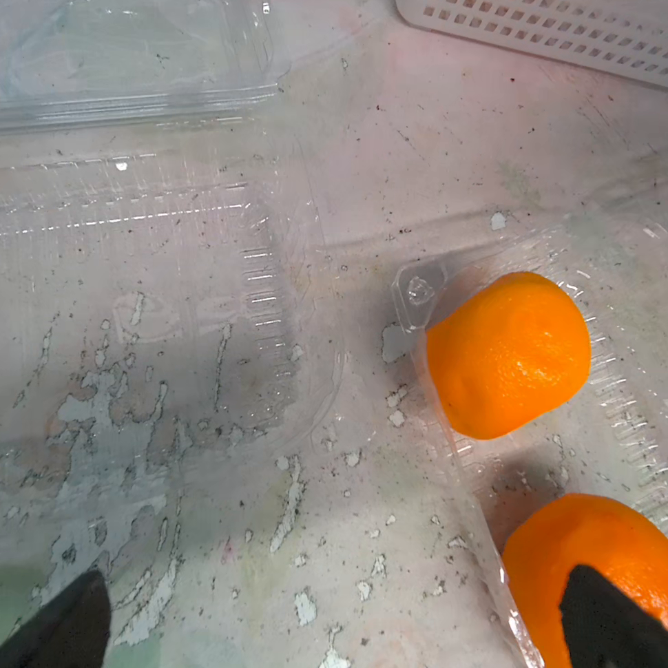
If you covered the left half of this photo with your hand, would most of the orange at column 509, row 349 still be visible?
Yes.
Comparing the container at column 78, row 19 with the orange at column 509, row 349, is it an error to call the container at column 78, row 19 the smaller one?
Yes.
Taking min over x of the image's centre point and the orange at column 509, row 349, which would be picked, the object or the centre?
The centre.
